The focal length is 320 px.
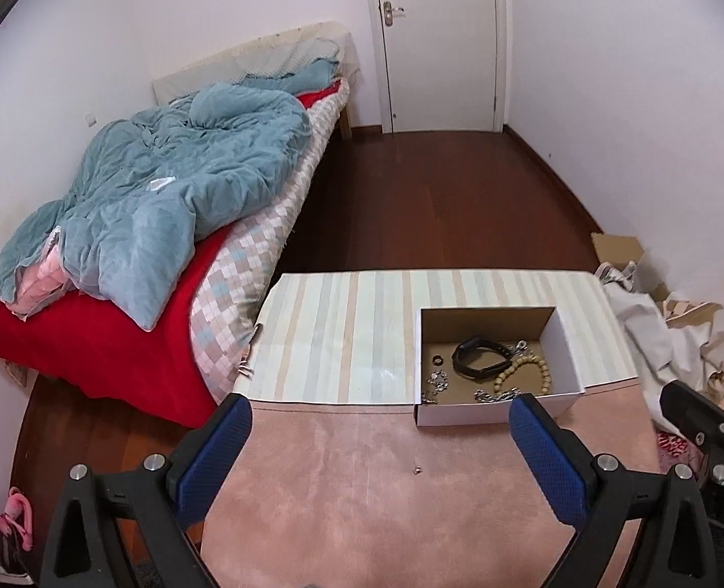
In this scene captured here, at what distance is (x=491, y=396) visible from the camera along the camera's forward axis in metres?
0.34

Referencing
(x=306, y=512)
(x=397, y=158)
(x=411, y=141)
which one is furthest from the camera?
(x=411, y=141)

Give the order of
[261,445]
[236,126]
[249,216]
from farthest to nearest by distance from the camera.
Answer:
[236,126] > [249,216] > [261,445]

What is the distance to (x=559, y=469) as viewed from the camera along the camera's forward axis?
6.5 centimetres

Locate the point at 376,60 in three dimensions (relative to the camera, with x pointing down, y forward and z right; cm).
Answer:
(-161.8, 174.4, 7.3)

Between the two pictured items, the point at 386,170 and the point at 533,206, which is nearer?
the point at 533,206

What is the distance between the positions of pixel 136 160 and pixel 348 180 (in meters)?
1.13

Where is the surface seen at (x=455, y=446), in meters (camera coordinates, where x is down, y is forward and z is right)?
(0.171, 0.312, 0.103)

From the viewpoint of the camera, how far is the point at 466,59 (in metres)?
1.66

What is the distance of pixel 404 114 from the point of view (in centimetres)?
205.6

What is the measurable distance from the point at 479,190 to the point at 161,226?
4.787 ft

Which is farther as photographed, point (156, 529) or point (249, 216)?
point (249, 216)

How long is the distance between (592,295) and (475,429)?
1.024 ft

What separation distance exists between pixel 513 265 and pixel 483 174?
763mm

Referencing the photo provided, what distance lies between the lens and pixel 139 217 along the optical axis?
0.46m

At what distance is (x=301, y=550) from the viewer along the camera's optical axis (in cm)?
24.9

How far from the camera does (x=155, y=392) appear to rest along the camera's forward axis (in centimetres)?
52.5

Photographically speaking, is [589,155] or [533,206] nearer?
[589,155]

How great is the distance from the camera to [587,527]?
0.04 m

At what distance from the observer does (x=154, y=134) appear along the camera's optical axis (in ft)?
4.22

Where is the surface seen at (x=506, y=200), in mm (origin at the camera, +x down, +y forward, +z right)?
(-475, 1406, 716)

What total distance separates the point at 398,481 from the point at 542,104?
1983 mm

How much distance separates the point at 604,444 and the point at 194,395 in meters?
0.64
